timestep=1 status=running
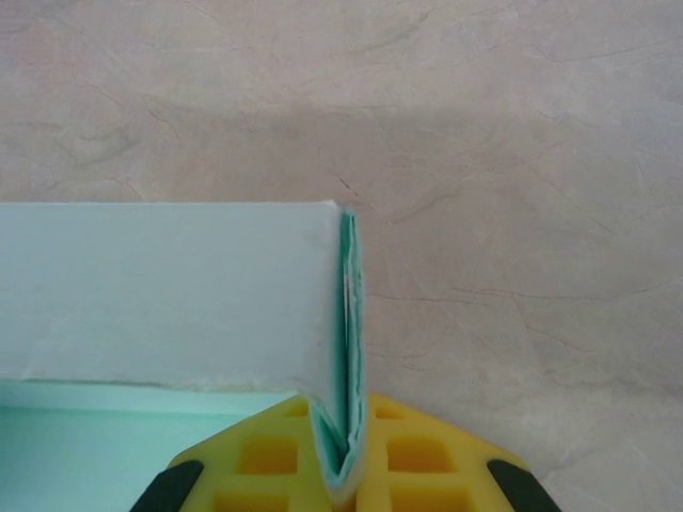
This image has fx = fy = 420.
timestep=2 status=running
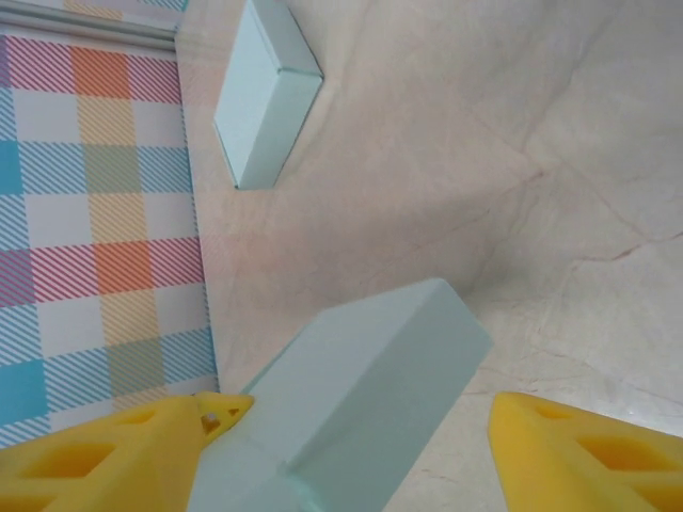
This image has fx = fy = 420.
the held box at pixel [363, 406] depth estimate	155 mm
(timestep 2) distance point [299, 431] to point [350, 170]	232 mm
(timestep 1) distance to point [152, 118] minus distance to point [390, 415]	262 mm
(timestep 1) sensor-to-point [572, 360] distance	192 mm
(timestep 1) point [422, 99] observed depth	266 mm
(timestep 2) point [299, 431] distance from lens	156 mm
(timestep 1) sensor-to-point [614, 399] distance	182 mm
